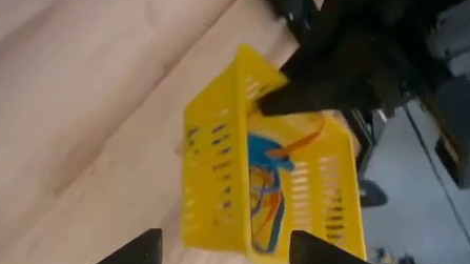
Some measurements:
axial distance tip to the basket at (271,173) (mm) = 137
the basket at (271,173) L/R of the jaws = right
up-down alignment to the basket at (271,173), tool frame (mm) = down 24
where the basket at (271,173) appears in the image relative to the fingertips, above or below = above
